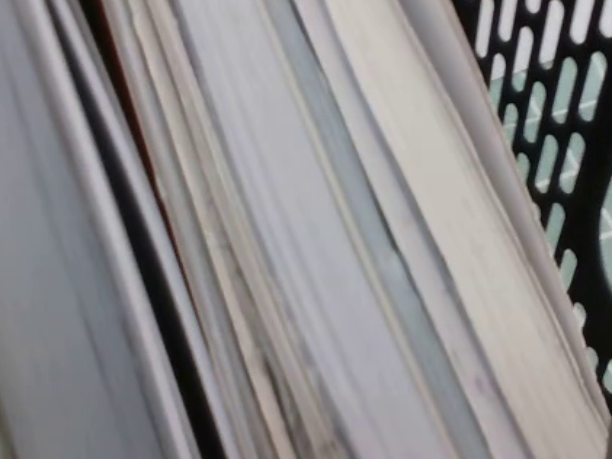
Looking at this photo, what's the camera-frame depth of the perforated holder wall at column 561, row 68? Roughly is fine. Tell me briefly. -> 0.34 meters or so.
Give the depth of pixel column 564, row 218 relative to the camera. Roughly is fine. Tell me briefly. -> Roughly 0.37 meters from the viewpoint.
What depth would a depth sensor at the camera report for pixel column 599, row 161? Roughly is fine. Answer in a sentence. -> It's about 0.34 meters away.
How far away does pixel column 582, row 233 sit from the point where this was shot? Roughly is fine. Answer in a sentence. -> Pixel column 582, row 233 sits about 0.36 meters away.
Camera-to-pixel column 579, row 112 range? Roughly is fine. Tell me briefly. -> Roughly 0.34 meters.
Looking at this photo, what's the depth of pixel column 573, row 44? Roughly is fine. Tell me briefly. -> 0.33 meters, roughly.
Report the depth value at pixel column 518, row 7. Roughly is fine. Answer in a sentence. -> Its depth is about 0.35 meters.
